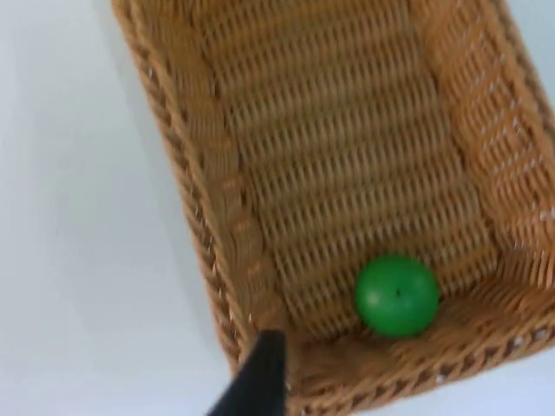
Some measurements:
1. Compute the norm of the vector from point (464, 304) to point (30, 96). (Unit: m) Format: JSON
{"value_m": 0.285}
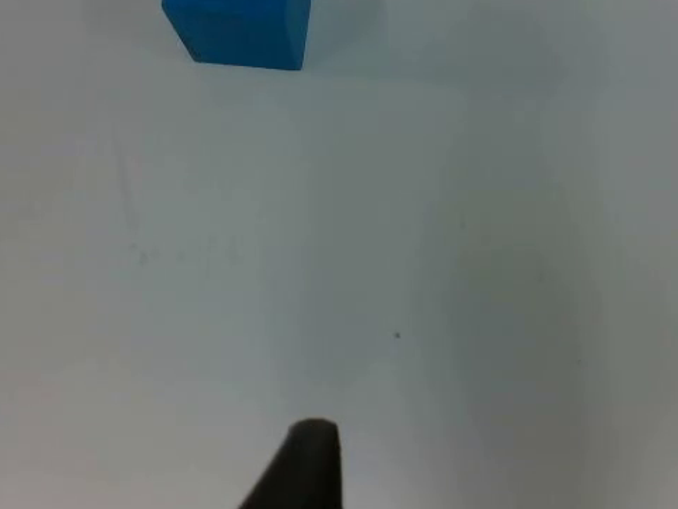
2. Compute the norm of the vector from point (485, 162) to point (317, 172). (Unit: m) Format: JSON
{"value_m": 0.074}
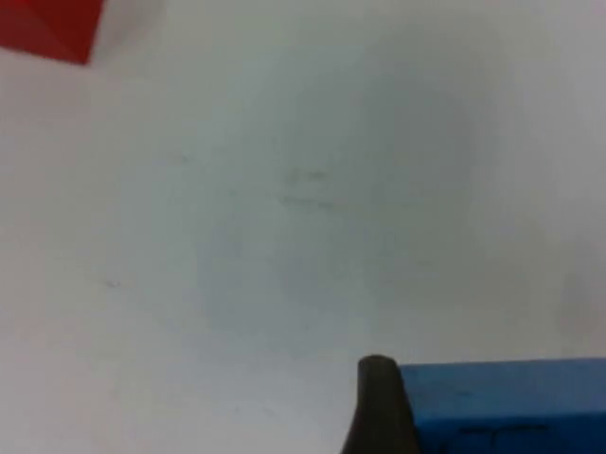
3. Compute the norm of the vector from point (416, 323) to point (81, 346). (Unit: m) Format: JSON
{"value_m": 0.138}
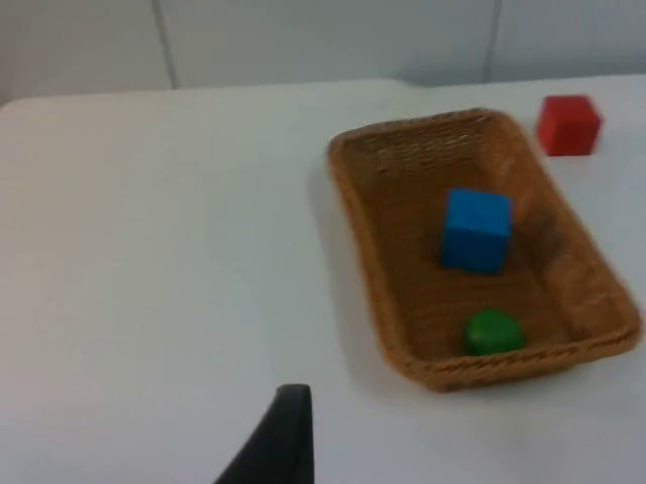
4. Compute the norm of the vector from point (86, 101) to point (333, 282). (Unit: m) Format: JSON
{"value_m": 0.421}
